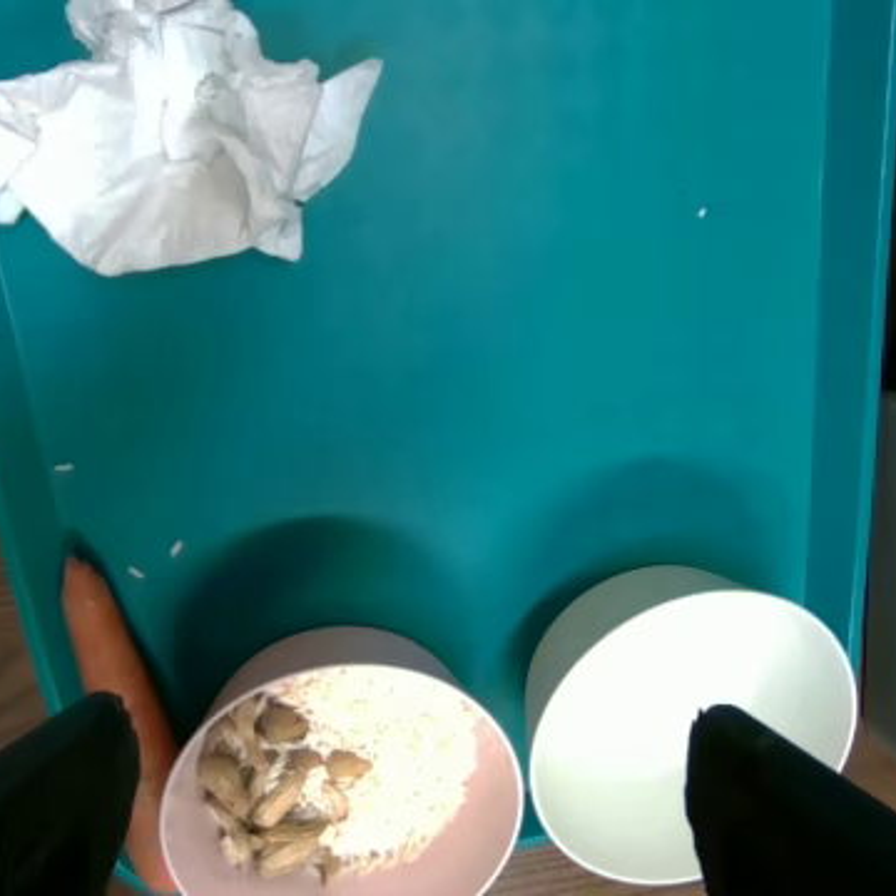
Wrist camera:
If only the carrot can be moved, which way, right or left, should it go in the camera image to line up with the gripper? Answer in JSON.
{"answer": "right"}
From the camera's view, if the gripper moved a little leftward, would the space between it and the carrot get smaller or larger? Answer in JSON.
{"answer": "smaller"}
